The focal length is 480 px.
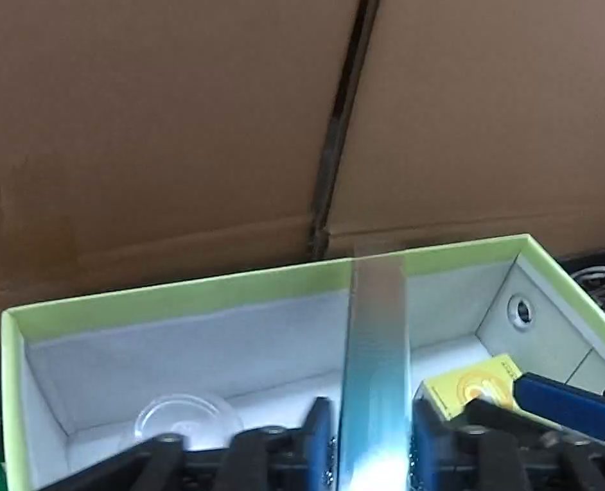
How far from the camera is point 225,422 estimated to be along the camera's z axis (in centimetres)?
21.8

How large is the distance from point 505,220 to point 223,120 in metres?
0.221

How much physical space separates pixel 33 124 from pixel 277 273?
0.382 feet

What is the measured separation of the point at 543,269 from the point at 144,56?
0.730 ft

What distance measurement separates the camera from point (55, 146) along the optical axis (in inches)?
6.32

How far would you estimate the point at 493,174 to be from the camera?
11.14 inches

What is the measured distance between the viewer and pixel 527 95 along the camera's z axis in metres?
0.255

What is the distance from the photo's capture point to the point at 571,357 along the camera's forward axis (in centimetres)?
22.0

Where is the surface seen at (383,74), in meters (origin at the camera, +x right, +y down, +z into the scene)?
(0.035, -0.079, 0.207)

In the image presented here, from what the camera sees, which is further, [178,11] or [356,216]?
[356,216]

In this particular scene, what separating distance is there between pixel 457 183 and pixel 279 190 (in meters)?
0.114

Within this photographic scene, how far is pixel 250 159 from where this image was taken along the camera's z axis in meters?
0.207

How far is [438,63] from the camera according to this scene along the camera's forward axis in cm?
21.5

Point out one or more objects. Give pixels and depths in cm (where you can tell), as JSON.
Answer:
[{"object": "long shiny iridescent carton", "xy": [375, 365]}, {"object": "yellow packet", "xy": [474, 391]}, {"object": "clear lid", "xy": [185, 423]}, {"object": "green-rimmed open box", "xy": [176, 291], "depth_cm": 18.4}]

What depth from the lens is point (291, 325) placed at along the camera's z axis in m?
0.218

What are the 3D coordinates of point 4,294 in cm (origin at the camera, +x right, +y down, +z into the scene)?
(-13.1, 1.7, 17.8)

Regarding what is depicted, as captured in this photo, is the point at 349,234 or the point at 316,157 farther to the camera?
the point at 349,234

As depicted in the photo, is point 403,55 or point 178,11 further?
point 403,55
